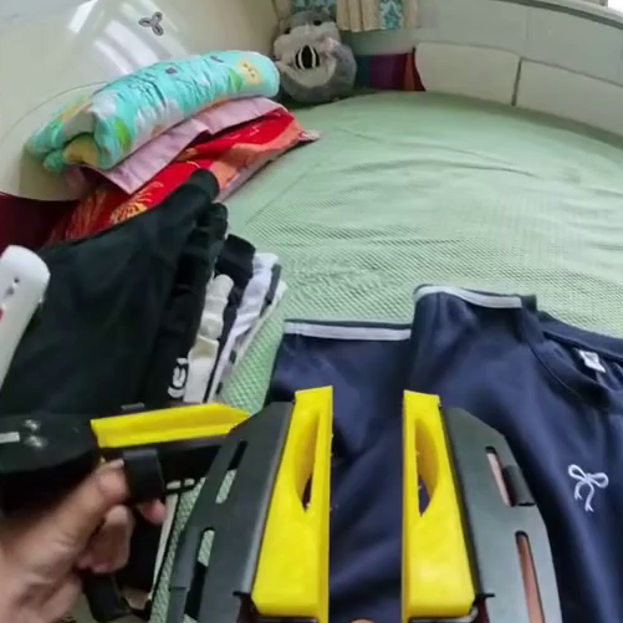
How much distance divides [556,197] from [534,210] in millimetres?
120

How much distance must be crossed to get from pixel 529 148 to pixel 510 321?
2.476ft

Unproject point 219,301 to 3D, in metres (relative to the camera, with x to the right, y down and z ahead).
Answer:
(-0.092, -0.012, 0.353)

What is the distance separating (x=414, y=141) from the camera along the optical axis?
867 millimetres

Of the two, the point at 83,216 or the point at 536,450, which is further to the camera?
the point at 83,216

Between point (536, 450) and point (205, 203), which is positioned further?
point (205, 203)

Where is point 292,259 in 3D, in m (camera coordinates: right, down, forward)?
(-0.029, -0.081, 0.546)

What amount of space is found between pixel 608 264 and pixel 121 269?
653 mm

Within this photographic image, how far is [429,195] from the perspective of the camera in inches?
24.65

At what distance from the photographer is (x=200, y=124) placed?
2.458 feet

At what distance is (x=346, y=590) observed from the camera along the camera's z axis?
214mm

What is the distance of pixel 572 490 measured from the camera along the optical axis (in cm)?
22.5

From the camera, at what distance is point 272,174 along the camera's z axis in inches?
32.80

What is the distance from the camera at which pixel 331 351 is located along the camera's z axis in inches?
15.38

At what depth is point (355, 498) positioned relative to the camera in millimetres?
267

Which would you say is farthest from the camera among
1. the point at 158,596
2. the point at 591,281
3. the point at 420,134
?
the point at 420,134

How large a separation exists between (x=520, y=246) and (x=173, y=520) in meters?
0.58

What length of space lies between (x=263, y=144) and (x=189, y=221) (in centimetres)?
59.6

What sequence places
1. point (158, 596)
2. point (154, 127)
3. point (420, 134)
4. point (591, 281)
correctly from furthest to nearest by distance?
point (420, 134)
point (154, 127)
point (591, 281)
point (158, 596)

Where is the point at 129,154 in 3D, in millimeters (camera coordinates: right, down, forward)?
(-376, -338, 664)

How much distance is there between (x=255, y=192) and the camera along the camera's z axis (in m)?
0.78

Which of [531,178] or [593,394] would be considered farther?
[531,178]

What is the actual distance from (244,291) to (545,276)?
1.309ft
